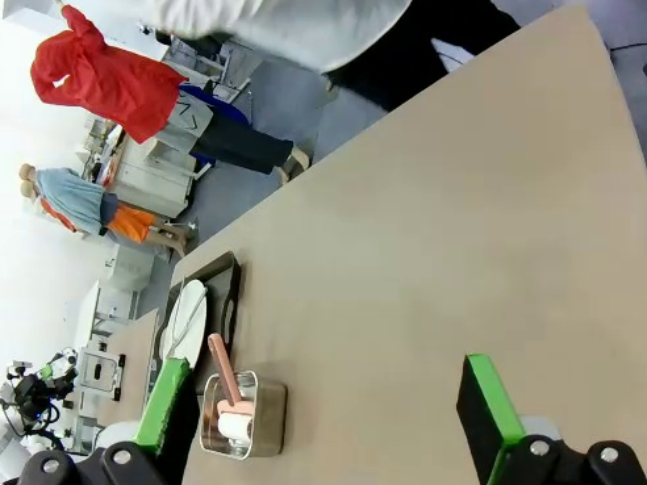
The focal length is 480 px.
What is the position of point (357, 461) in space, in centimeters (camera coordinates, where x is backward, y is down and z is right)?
(-50.5, 25.1, 3.7)

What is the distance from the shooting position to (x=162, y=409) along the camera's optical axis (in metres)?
0.109

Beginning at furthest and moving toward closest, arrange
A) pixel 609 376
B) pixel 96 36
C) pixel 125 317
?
pixel 125 317, pixel 96 36, pixel 609 376

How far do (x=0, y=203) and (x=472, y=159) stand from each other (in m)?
5.740

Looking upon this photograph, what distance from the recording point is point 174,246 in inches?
174.64

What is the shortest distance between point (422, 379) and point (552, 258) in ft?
0.597

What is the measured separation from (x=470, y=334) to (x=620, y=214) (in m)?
0.182

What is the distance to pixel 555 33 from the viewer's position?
444 mm

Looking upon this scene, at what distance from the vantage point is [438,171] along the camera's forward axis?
0.546 m

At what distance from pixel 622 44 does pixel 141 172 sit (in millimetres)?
4228

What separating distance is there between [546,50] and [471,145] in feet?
0.456

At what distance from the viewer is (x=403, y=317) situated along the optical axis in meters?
0.523

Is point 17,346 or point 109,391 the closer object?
point 109,391

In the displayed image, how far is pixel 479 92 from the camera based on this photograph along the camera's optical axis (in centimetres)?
52.3

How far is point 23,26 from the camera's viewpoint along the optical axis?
3259 millimetres

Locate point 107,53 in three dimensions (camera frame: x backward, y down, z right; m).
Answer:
(-2.182, -0.986, -1.136)

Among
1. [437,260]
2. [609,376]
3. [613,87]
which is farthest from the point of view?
[437,260]

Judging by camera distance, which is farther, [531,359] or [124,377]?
[124,377]

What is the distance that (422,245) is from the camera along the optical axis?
0.531 meters

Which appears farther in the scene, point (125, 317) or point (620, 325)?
point (125, 317)

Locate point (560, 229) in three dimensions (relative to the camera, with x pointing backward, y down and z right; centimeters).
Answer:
(-38.9, -1.2, 21.2)

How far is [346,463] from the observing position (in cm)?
51.8

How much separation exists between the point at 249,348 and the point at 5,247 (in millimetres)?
5139
